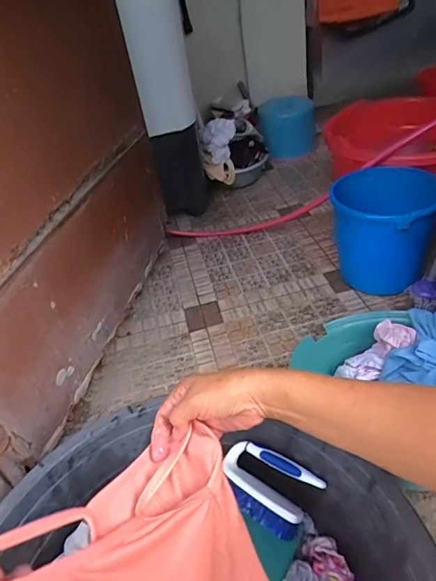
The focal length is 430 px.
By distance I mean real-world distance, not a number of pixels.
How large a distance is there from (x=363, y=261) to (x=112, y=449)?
89.4 cm

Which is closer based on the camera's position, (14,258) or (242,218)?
(14,258)

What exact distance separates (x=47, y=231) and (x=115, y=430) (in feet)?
1.306

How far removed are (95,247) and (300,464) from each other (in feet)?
2.175

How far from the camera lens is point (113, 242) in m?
1.091

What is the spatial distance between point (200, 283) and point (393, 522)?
2.907 ft

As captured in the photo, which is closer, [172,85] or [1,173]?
[1,173]

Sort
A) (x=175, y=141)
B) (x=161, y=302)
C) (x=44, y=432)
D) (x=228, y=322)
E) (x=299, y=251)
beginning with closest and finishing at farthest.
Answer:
(x=44, y=432)
(x=228, y=322)
(x=161, y=302)
(x=299, y=251)
(x=175, y=141)

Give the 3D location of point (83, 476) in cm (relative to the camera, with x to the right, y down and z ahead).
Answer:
(-20.4, 28.1, 64.5)

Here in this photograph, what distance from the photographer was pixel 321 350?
86.8 cm

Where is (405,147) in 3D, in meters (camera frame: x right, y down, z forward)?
(0.487, -0.372, 1.108)

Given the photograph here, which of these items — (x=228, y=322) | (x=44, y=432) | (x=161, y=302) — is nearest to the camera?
(x=44, y=432)

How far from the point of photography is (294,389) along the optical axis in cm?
35.8

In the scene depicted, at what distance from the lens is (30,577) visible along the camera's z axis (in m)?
0.278

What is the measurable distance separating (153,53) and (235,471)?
3.919 ft

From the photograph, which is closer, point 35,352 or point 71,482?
point 71,482

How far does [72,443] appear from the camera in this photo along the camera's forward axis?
0.632 meters

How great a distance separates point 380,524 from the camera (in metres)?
0.520

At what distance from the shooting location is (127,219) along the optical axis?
1.163 meters

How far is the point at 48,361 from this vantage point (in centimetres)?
81.8

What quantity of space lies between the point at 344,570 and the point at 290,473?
132 mm

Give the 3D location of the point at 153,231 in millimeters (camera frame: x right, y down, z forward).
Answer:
(-207, -189, 1370)

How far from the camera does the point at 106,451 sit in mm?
652
